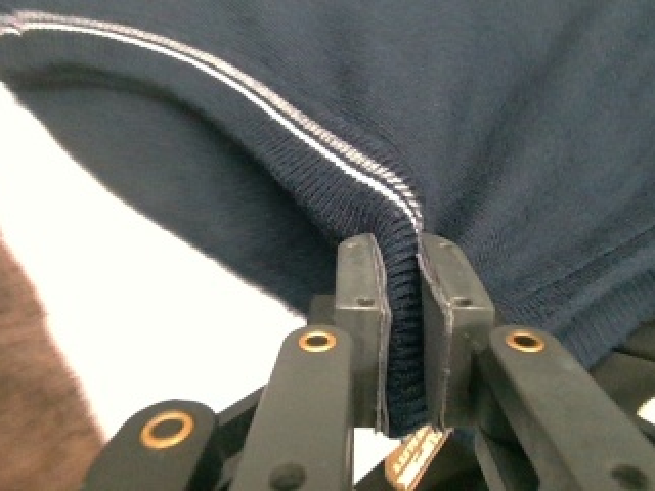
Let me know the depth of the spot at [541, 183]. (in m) That's 0.159 meters.
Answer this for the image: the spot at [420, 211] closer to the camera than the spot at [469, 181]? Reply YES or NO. YES
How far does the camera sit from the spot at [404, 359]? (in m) Depth: 0.092 meters.
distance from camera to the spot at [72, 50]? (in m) That's 0.136 meters.
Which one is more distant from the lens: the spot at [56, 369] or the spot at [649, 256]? The spot at [649, 256] is the more distant one.
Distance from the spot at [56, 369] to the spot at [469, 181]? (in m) Close to 0.139 meters.
